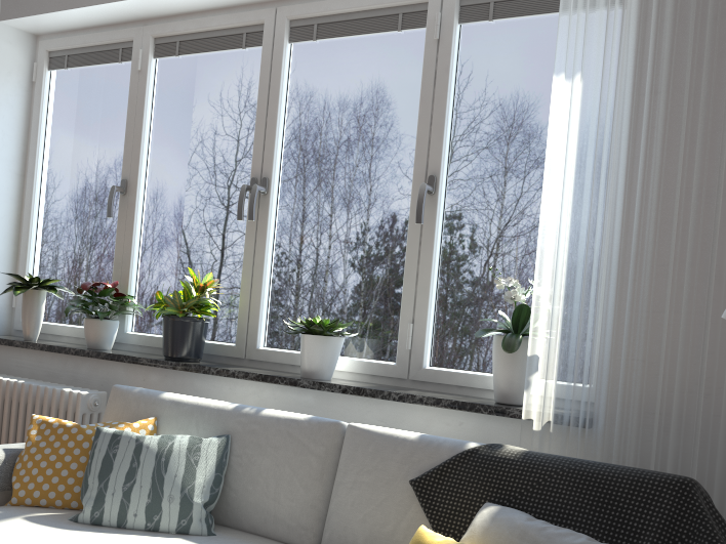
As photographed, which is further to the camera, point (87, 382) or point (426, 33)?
point (87, 382)

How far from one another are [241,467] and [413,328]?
2.73 feet

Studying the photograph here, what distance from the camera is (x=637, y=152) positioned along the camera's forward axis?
2.65 meters

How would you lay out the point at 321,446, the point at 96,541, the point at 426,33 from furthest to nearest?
1. the point at 426,33
2. the point at 321,446
3. the point at 96,541

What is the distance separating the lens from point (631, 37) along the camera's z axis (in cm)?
271

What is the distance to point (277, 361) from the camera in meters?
3.62

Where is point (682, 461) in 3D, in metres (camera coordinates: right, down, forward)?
(0.88, 0.52, 2.51)

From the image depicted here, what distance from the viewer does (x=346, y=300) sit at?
3.52 metres

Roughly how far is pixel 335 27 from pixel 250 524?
1960mm

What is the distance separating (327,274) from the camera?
141 inches

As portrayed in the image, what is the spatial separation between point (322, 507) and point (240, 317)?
1171mm

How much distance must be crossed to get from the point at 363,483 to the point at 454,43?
164 cm

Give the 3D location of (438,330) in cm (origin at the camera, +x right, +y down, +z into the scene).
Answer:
(27, 21, 331)

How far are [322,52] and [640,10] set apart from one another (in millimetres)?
1375

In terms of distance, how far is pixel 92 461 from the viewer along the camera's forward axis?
9.31 feet

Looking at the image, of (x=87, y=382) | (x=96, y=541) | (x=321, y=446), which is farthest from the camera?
(x=87, y=382)

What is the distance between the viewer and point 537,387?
2.74 metres

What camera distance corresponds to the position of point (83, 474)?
9.60 feet

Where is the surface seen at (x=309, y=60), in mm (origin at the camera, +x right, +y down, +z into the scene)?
(-219, -851, 3718)

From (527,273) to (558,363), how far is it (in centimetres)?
51

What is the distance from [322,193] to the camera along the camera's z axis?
11.9ft

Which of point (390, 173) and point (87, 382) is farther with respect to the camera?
point (87, 382)

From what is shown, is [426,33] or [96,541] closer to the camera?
[96,541]
